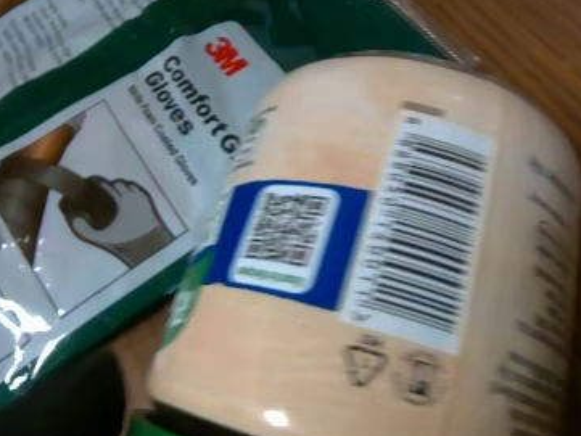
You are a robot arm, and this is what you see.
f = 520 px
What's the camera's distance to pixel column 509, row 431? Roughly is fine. about 6 cm
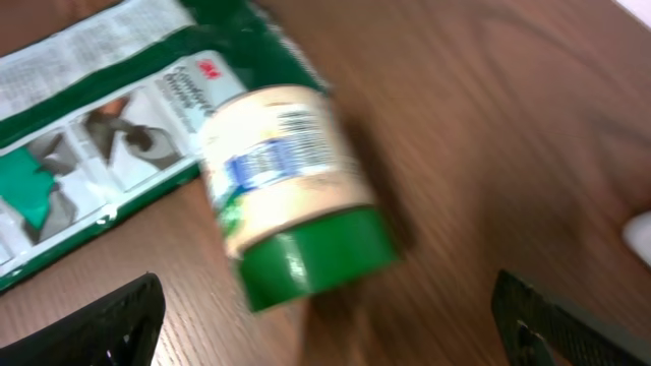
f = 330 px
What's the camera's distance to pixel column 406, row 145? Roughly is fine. about 20 cm
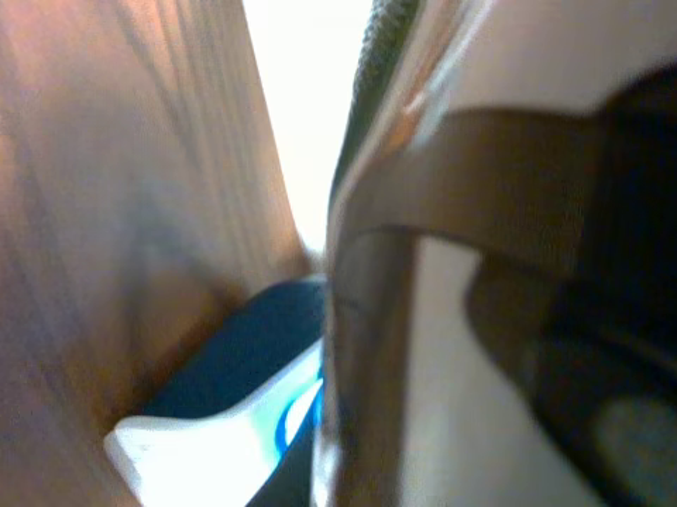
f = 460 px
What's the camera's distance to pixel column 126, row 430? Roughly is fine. about 18 cm
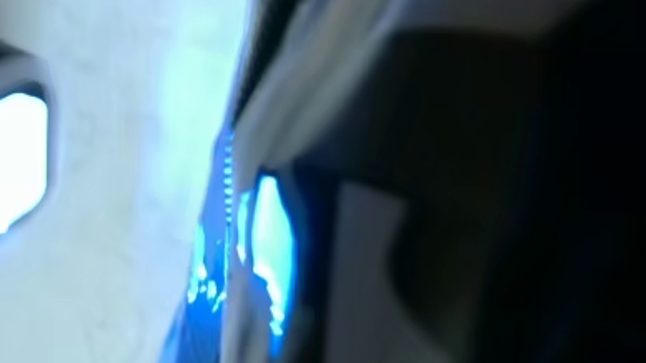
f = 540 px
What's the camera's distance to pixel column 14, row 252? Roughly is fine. about 34 cm
